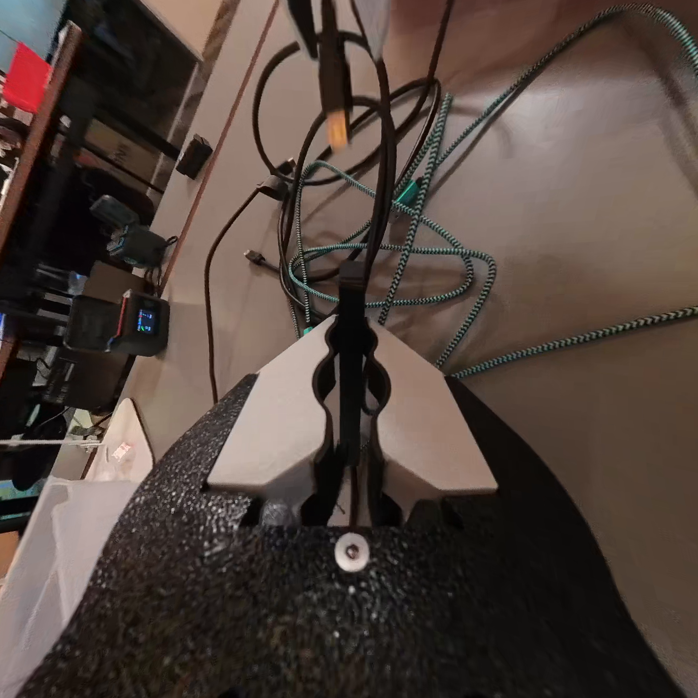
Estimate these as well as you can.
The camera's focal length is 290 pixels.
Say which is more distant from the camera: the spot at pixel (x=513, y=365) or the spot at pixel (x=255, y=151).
the spot at pixel (x=255, y=151)
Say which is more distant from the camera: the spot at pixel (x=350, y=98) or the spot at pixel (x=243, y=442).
the spot at pixel (x=350, y=98)
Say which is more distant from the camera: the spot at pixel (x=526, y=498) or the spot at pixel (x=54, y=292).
the spot at pixel (x=54, y=292)
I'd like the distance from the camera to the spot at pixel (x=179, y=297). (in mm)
400 mm
